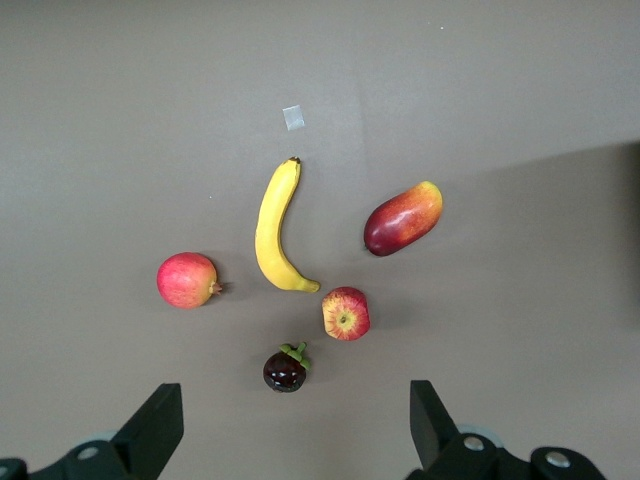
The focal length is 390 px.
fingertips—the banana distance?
37.0 centimeters

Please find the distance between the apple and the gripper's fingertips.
34.6 centimeters

